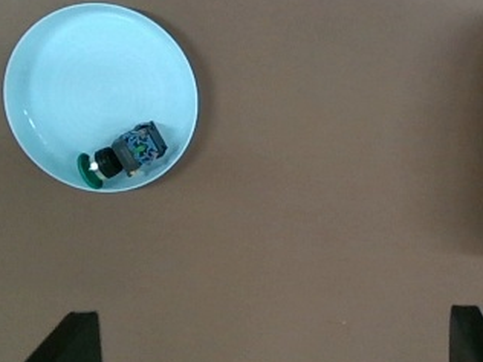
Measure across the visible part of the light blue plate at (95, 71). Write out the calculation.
Actual span ≈ 18.5 cm
Edges: (5, 97), (197, 97)
Span in the image = 197 − 5 = 192 px
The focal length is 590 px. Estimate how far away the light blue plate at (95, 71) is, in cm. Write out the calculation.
Distance from the camera = focal length × actual span ÷ span in the image = 590 × 18.5 ÷ 192 = 56.8 cm
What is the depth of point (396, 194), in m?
0.608
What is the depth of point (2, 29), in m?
0.565
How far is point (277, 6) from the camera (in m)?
0.567
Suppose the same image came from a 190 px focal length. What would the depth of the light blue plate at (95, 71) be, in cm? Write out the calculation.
Distance from the camera = focal length × actual span ÷ span in the image = 190 × 18.5 ÷ 192 = 18.3 cm
